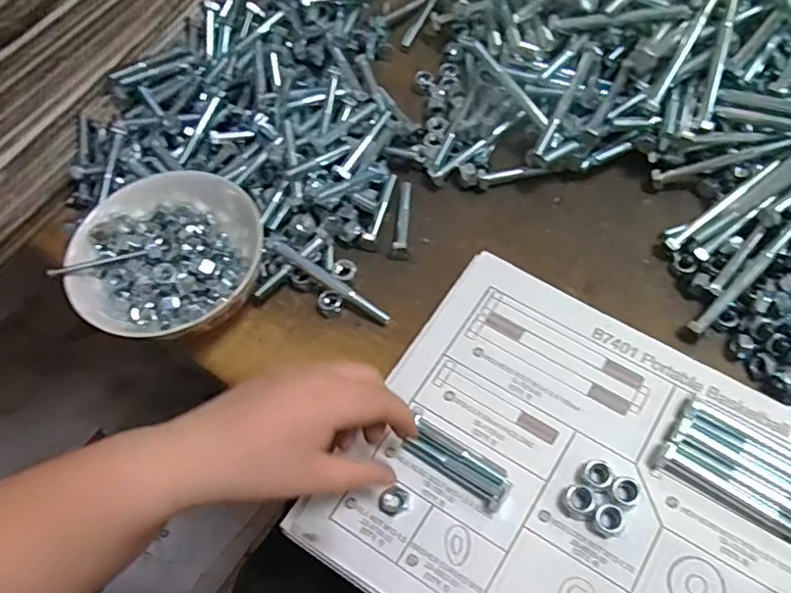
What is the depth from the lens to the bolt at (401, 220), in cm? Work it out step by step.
Edges: (402, 181), (398, 260)
Real size parallel to the image plane: about 6.3 cm
Size in pixels = sqrt((402 - 398)^2 + (260 - 181)^2) = 79 px
Focal length: about 560 px
Depth = focal length * real size / size in pixels = 560 * 6.3 / 79 = 44.7 cm
